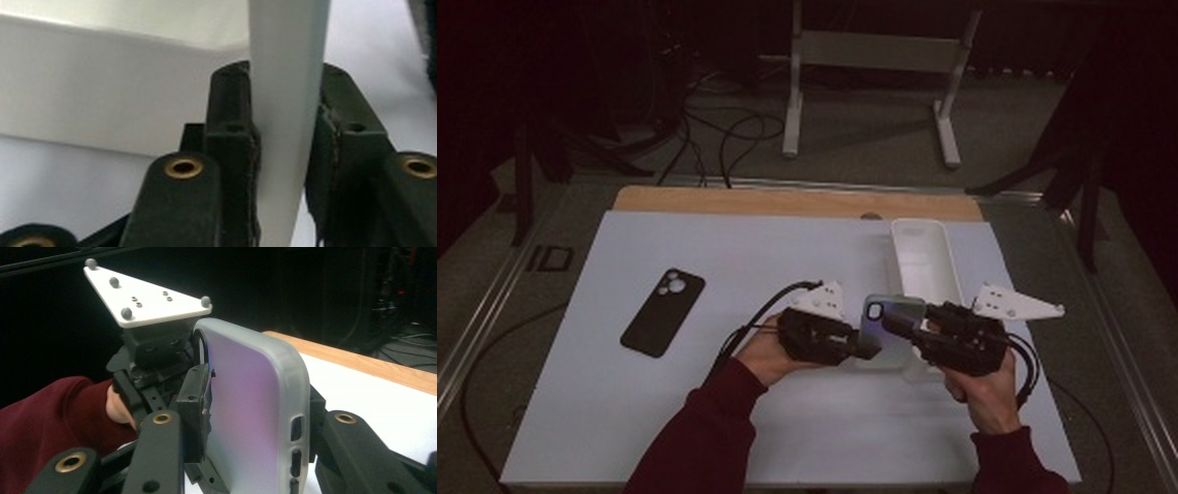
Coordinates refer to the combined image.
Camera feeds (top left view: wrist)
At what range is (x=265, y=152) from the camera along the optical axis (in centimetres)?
8.6

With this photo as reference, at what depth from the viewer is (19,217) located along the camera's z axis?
0.22m

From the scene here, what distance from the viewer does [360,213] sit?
83 mm

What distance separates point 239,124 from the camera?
82 millimetres

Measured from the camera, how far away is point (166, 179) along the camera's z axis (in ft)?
0.23

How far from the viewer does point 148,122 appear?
219 millimetres

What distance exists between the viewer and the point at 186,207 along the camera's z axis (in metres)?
0.07

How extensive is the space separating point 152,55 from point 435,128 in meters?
0.21

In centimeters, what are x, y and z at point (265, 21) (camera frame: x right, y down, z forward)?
(0.7, -1.6, 6.7)

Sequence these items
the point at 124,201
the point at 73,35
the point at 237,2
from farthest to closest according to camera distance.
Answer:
the point at 237,2 → the point at 124,201 → the point at 73,35

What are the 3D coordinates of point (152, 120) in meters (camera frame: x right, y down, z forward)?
(-0.032, -0.002, 0.217)

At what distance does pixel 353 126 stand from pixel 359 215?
17 millimetres

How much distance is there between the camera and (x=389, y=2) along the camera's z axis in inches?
14.80

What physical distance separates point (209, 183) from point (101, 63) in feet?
0.43

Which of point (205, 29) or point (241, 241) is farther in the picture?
point (205, 29)

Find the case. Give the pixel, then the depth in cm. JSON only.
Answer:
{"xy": [290, 45], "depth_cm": 7.0}

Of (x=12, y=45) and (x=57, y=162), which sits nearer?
(x=12, y=45)

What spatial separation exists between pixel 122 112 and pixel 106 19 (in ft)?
0.31
